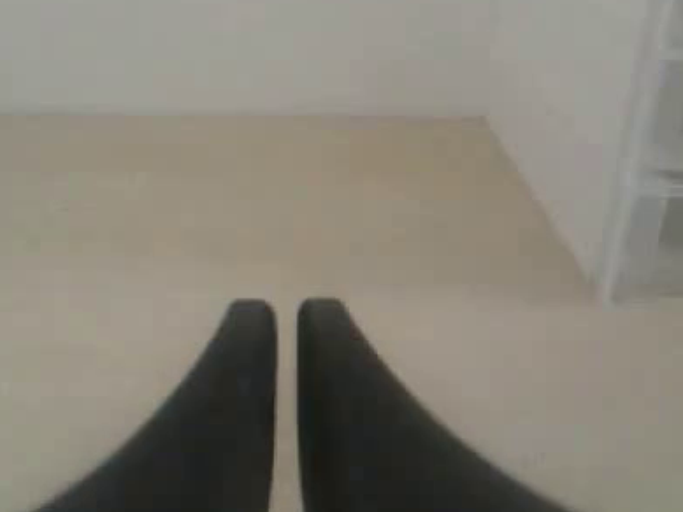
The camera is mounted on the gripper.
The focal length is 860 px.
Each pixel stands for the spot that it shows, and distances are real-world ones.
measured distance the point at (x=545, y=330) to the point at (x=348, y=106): 29.3 cm
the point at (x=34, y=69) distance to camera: 64.7 cm
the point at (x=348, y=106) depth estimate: 69.5 cm
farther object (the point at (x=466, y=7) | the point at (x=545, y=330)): the point at (x=466, y=7)
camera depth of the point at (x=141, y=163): 60.6 cm
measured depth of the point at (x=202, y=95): 67.6 cm
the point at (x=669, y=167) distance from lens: 46.9 cm
